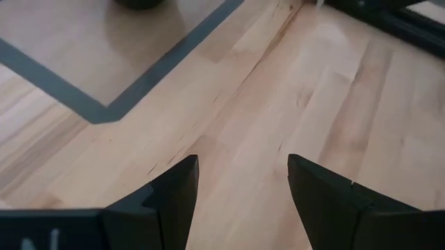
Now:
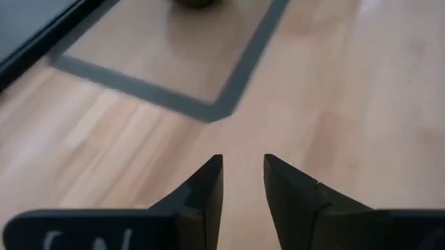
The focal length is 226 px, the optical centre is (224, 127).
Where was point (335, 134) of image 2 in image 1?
[205, 159]
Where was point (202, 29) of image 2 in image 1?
[128, 30]
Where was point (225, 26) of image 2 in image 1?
[151, 33]
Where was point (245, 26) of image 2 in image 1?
[170, 37]
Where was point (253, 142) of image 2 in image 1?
[127, 151]
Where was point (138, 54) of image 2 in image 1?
[53, 38]
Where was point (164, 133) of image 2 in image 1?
[46, 124]
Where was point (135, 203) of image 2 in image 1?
out of view
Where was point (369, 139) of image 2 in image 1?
[232, 171]
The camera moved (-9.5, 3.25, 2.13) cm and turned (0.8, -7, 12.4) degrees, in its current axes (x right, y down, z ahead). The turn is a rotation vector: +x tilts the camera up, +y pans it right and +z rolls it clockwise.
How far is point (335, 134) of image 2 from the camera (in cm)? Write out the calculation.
Same point in image 1: (205, 159)
Lens distortion: small
With the camera's turn undone = (205, 159) rotated by (-0.8, 7, -12.4) degrees = (240, 163)
Parallax in x = 240 - 335 = -95 px
Pixels from centre = 240 - 224 = 16 px
Depth = (focal length * move right - pixels from centre * move ahead) / parallax = (226 * (-9.5) - 16 * 2.13) / (-95) = (-2147 - 34.08) / (-95) = -2181.08 / (-95) = 23.0 cm
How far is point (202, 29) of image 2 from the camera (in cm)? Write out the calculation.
Same point in image 1: (128, 30)
Lens distortion: small
With the camera's turn undone = (128, 30) rotated by (-0.8, 7, -12.4) degrees = (142, 57)
Parallax in x = 142 - 202 = -60 px
Pixels from centre = 142 - 224 = -82 px
Depth = (focal length * move right - pixels from centre * move ahead) / parallax = (226 * (-9.5) - (-82) * 2.13) / (-60) = (-2147 - (-174.66)) / (-60) = -1972.34 / (-60) = 32.9 cm
